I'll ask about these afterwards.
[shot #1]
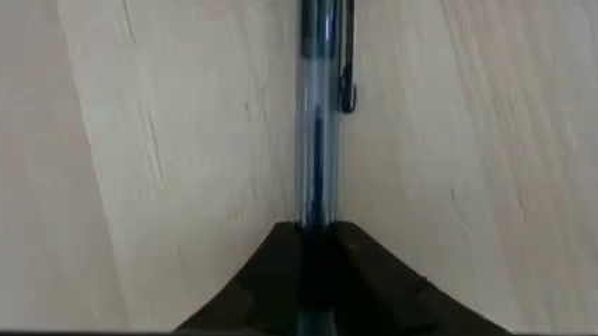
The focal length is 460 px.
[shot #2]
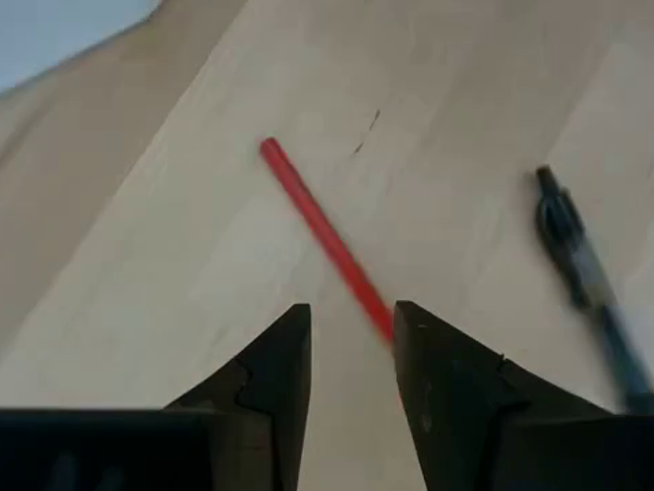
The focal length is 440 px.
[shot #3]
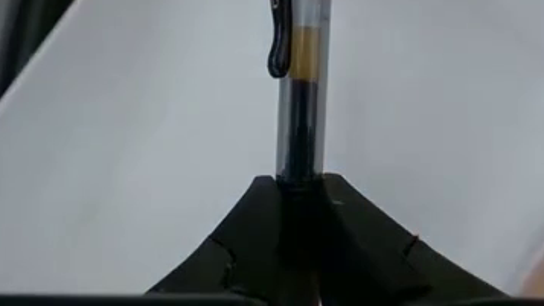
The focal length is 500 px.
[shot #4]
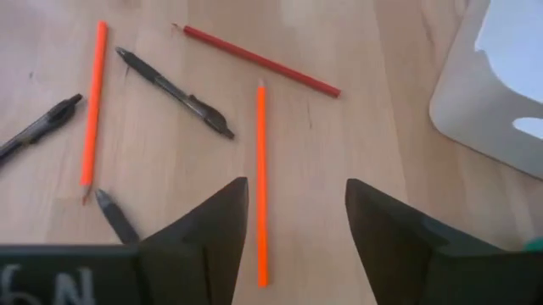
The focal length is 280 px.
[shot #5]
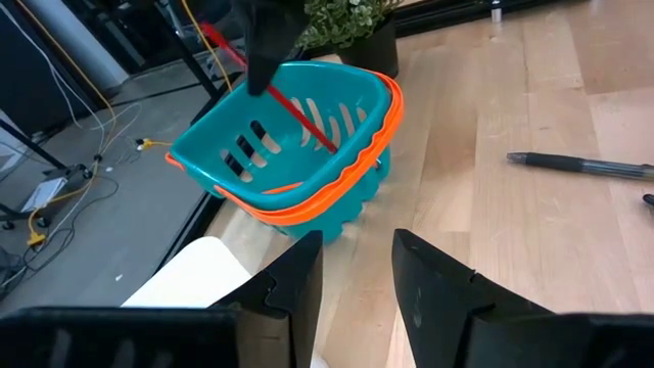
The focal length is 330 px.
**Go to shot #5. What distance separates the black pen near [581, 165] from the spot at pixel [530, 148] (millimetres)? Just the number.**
45

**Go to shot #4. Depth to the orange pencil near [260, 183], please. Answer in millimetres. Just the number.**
223

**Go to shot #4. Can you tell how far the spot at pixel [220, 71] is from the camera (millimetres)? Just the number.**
255

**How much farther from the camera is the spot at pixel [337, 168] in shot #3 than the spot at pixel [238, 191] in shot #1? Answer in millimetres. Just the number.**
106

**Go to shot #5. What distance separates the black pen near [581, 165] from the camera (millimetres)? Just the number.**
255

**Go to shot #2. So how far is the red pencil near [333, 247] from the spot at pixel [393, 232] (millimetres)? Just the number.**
25

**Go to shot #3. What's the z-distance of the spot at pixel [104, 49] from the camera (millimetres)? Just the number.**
154

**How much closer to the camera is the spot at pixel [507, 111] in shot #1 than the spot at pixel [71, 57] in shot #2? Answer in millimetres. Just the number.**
99

